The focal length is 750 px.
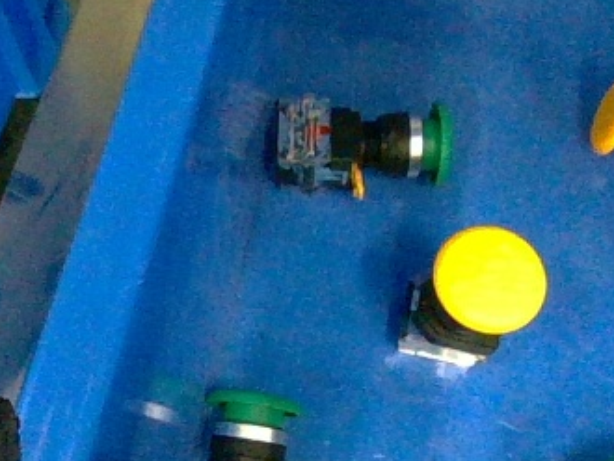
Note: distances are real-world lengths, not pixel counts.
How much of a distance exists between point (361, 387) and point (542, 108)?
16.4 cm

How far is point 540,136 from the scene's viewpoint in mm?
354

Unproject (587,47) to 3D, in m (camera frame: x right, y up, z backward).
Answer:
(0.137, 0.090, -0.380)

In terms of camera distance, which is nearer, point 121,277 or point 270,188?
point 121,277

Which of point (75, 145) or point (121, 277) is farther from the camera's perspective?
point (75, 145)

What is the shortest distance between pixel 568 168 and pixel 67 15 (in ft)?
0.831

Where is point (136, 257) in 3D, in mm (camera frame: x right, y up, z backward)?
(-36, -6, -154)

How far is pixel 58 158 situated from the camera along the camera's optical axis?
0.327 meters

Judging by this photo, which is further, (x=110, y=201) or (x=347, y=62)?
(x=347, y=62)

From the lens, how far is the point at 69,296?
5.92 inches

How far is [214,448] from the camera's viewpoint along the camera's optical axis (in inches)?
10.10

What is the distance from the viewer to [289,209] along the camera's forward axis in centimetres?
32.1

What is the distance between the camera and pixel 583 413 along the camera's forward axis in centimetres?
29.4

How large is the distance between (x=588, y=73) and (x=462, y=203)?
0.102m

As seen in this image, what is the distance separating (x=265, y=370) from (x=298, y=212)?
0.234 ft

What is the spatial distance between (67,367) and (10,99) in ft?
0.725

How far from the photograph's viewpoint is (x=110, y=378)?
14.3 cm

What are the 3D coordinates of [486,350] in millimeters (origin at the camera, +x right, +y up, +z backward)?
(64, -43, -269)

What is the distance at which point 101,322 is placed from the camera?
14.8 centimetres

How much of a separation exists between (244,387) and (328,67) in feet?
0.529

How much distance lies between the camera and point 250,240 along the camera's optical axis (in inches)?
12.31
